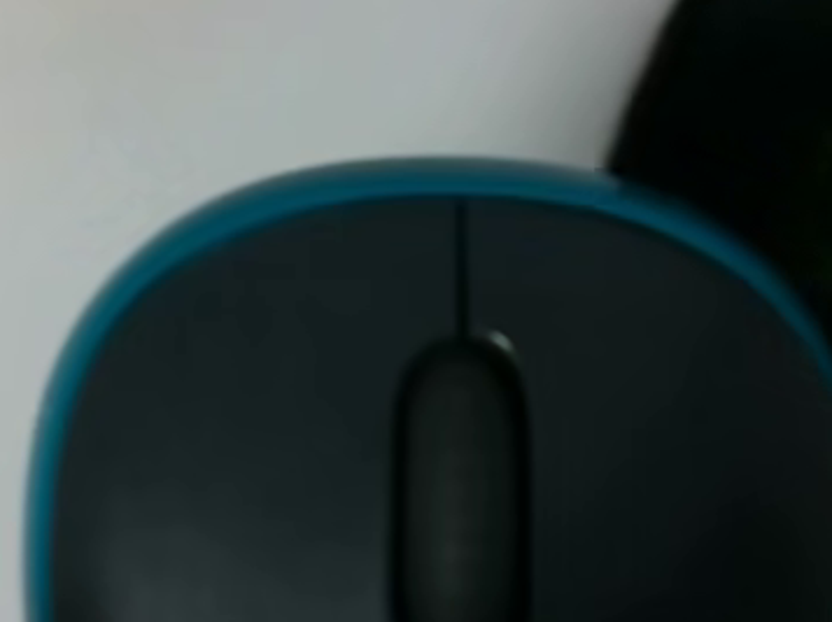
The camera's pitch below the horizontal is 76°.
